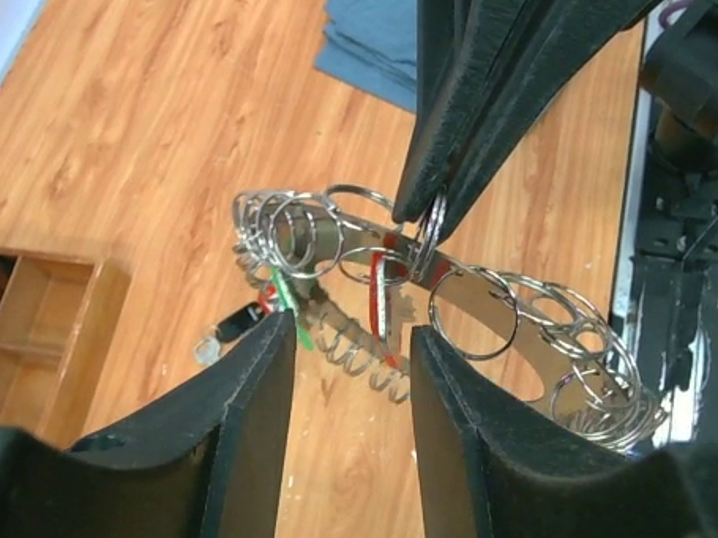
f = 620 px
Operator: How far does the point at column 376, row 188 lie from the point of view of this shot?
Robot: 22.1 in
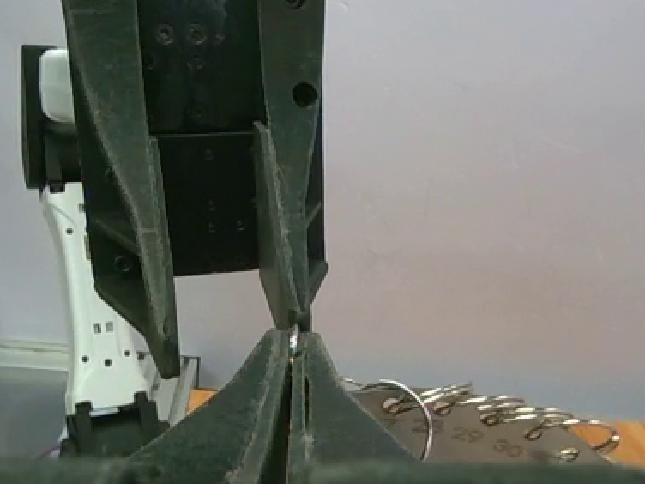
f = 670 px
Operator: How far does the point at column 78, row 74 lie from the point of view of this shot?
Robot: 7.5 in
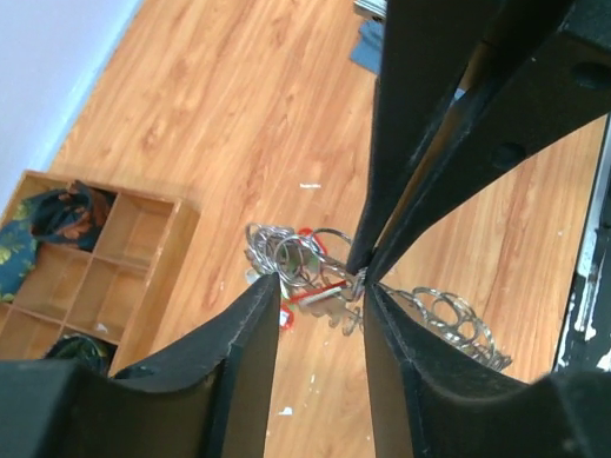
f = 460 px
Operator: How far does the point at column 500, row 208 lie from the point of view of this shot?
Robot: 18.7 in
